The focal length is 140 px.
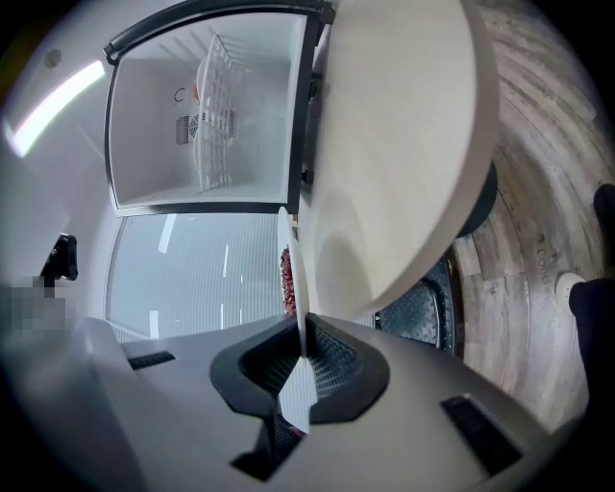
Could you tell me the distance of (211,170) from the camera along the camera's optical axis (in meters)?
0.274

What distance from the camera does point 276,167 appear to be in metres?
0.397

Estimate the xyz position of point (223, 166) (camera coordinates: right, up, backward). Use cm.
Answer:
(-22.9, 21.2, -33.9)

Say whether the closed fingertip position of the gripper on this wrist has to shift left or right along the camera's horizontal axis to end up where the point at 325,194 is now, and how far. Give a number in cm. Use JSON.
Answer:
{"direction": "right", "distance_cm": 3.2}

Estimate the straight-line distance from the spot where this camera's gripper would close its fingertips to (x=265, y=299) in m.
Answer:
0.864

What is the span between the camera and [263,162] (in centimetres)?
38.9

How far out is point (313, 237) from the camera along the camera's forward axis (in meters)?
0.272

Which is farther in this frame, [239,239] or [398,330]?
[239,239]

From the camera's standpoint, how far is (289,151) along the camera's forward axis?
218mm

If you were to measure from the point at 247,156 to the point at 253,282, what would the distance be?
0.752m

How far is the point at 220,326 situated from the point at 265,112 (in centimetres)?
108.3

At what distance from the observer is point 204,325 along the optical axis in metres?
0.744

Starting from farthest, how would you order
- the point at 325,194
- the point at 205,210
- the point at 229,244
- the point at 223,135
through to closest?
1. the point at 229,244
2. the point at 223,135
3. the point at 205,210
4. the point at 325,194

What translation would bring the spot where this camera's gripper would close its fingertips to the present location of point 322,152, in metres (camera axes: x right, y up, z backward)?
(0.030, 0.195, -0.097)

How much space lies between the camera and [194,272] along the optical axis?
2.772 feet

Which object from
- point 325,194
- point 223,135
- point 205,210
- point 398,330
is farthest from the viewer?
point 398,330

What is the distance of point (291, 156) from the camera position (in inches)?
8.71

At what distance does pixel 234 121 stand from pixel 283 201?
0.330 metres

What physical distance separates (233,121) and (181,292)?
104.9 cm

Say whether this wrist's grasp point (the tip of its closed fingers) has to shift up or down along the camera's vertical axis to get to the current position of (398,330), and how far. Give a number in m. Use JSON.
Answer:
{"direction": "down", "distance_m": 0.418}

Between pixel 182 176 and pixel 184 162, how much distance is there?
0.044 meters

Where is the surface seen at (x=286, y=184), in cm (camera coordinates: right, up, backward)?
(-3.6, 10.6, -24.5)

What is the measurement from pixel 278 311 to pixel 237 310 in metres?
0.257

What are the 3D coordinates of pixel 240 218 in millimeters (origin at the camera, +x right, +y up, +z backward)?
(-501, 191, -1030)

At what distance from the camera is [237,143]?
35.4 centimetres

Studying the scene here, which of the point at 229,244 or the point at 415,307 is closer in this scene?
the point at 415,307

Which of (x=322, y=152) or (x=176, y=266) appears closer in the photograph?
(x=322, y=152)
